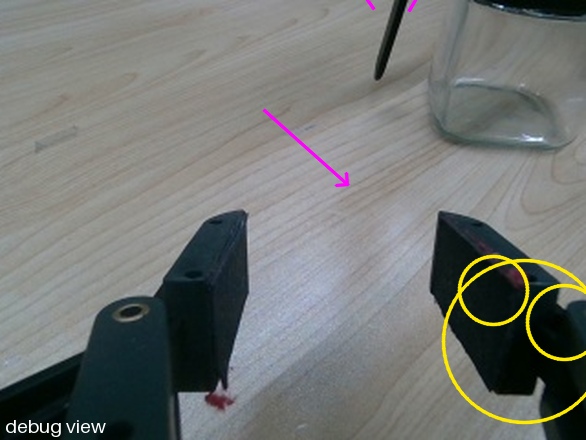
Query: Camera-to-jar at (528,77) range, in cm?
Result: 17.5 centimeters
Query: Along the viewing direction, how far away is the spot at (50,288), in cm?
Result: 14.6 centimeters
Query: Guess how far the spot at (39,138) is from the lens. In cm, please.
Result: 20.7 centimeters
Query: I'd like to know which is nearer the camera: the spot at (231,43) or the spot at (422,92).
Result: The spot at (422,92)
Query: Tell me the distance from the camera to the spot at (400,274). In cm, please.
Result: 14.9 centimeters
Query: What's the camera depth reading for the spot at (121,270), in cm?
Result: 15.1 centimeters
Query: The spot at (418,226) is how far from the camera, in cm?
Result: 16.5 centimeters
